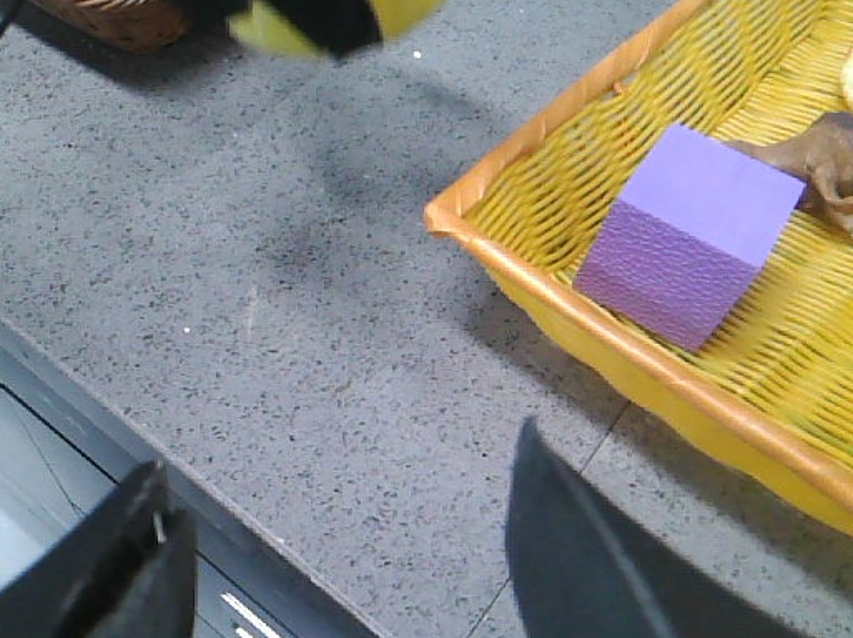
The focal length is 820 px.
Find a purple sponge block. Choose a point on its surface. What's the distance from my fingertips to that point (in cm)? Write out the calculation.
Where the fingertips would meet: pixel (350, 515), depth ~ 11.7 cm
Purple sponge block: pixel (690, 231), depth ~ 31.8 cm
Forward = object depth - fingertip depth = 31.8 - 11.7 = 20.1 cm
Right of the fingertips ~ 13.6 cm
Down from the fingertips ~ -5.5 cm
Distance = sqrt(forward**2 + right**2 + down**2) = sqrt(20.1**2 + 13.6**2 + (-5.5)**2) = 24.9 cm
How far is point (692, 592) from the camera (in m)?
0.08
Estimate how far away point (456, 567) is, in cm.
31.3
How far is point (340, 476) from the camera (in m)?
0.34
